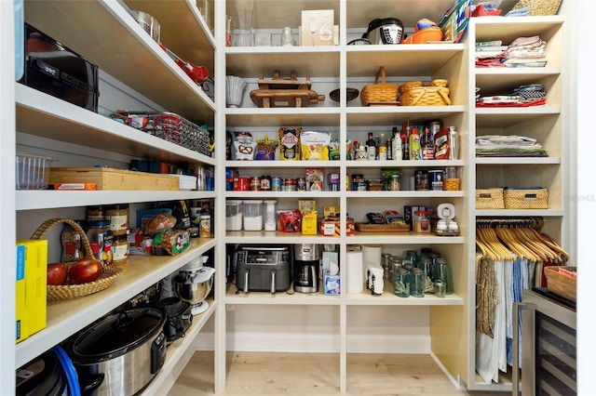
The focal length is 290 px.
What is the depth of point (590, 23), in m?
0.73
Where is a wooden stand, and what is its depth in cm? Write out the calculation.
Position in the image: (284, 92)
Edge pixels: (250, 92), (324, 96)
Span in pixels = √((324 − 250)² + (96 − 92)²) = 74 px
Physical span ≈ 52.0 cm
Distance from the camera = focal length × physical span / span in pixels = 290 × 52.0 / 74 = 203.8 cm
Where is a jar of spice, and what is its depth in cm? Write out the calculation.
Position in the image: (101, 240)
Edge pixels: (96, 221), (107, 264)
Span in pixels = √((107 − 96)² + (264 − 221)²) = 44 px
Physical span ≈ 19.7 cm
Distance from the camera = focal length × physical span / span in pixels = 290 × 19.7 / 44 = 129.8 cm
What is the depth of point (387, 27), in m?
2.01
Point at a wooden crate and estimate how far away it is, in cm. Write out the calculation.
Position in the image: (115, 178)
Edge pixels: (49, 173), (179, 184)
Span in pixels = √((179 − 49)² + (184 − 173)²) = 130 px
Physical span ≈ 47.9 cm
Distance from the camera = focal length × physical span / span in pixels = 290 × 47.9 / 130 = 106.9 cm
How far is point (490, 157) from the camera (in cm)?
193.3
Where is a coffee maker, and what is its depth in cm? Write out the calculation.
Position in the image: (305, 268)
Edge pixels: (305, 292), (306, 244)
Span in pixels = √((306 − 305)² + (292 − 244)²) = 48 px
Physical span ≈ 33.9 cm
Distance from the camera = focal length × physical span / span in pixels = 290 × 33.9 / 48 = 204.8 cm
